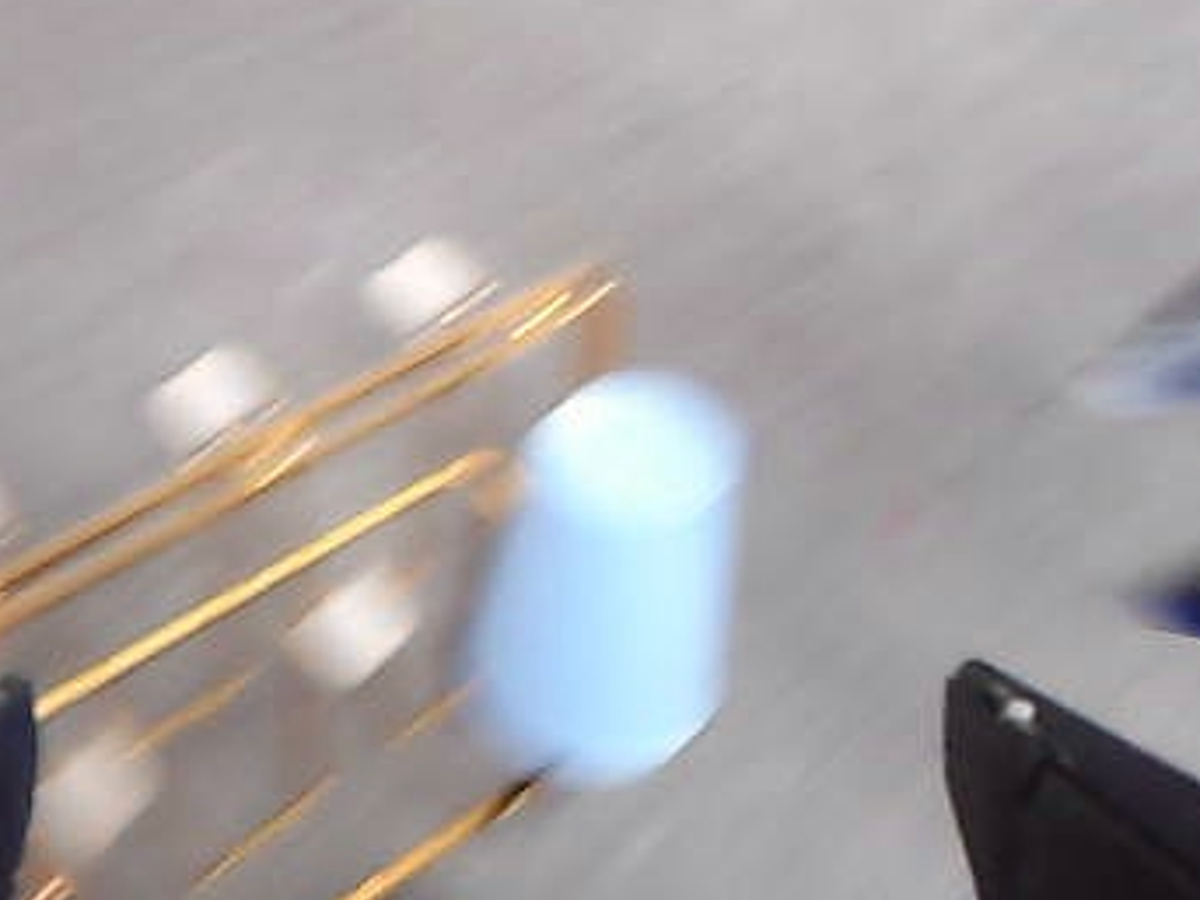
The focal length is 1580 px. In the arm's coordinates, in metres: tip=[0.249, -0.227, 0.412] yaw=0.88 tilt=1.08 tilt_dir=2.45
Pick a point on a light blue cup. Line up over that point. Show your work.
Light blue cup: at (603, 611)
Where the gripper would land: below the picture
Offset right in the picture ≈ 0.030 m
Offset up in the picture ≈ 0.195 m
Picture right, in the arm's axes = (cos(yaw), sin(yaw)) = (cos(0.88), sin(0.88)) = (0.637, 0.771)
Picture up, in the arm's axes = (-sin(yaw), cos(yaw)) = (-0.771, 0.637)
Move = offset right × picture right + offset up × picture up = 0.030 × (0.637, 0.771) + 0.195 × (-0.771, 0.637) = (-0.131, 0.147) m
Goal = tip + move = (0.249, -0.227) + (-0.131, 0.147) = (0.118, -0.080) m
Distance to move = √((-0.131)² + 0.147²) = 0.197 m
Lined up before moving (within 0.02 m)? 0.197 ≥ 0.02, so no
